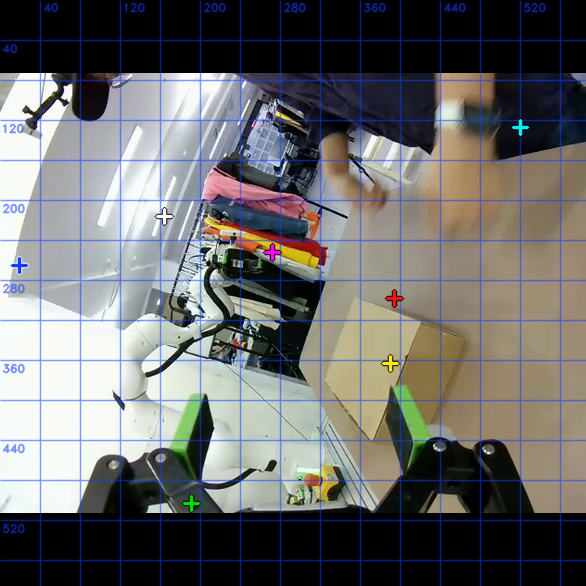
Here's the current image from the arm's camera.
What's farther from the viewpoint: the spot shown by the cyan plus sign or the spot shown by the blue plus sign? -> The spot shown by the blue plus sign.
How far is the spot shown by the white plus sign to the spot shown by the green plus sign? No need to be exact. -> Roughly 5.9 m.
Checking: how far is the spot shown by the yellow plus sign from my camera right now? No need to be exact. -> Roughly 0.5 m.
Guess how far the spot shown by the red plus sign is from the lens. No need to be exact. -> Roughly 0.7 m.
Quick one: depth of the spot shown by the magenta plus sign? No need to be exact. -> Roughly 2.0 m.
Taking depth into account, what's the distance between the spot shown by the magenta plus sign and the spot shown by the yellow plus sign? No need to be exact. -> Roughly 1.6 m.
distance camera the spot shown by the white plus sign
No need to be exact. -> Roughly 5.4 m.
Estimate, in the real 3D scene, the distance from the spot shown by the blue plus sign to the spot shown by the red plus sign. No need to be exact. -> Roughly 2.3 m.
